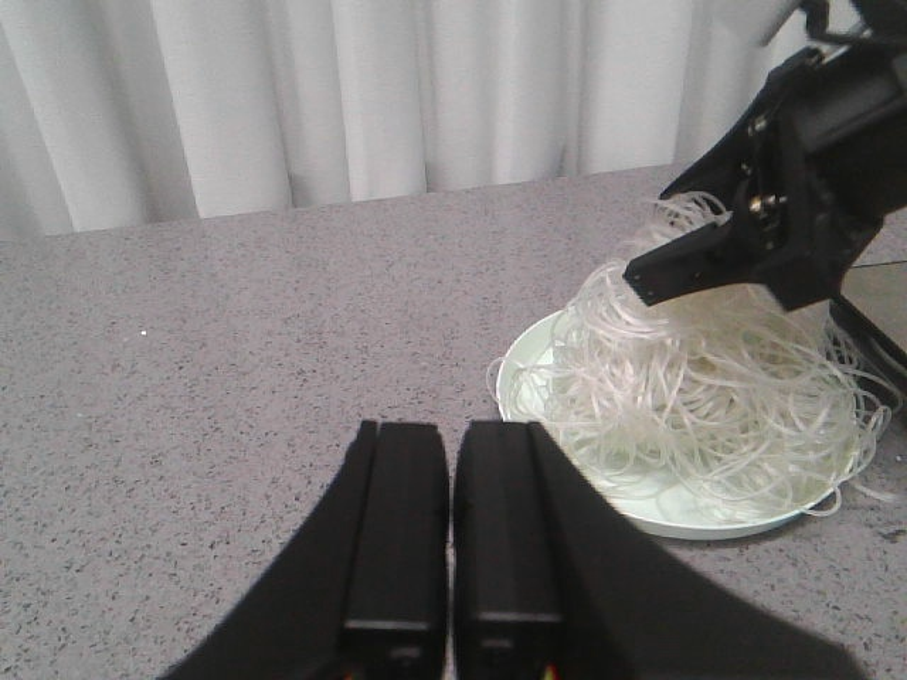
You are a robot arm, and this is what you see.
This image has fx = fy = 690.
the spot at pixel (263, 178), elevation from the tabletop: 27mm.
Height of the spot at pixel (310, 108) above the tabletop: 79mm.
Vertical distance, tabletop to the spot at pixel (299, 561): 206mm.
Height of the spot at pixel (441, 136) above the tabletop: 37mm.
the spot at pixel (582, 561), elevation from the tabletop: 206mm.
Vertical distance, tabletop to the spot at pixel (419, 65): 108mm.
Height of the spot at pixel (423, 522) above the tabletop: 200mm.
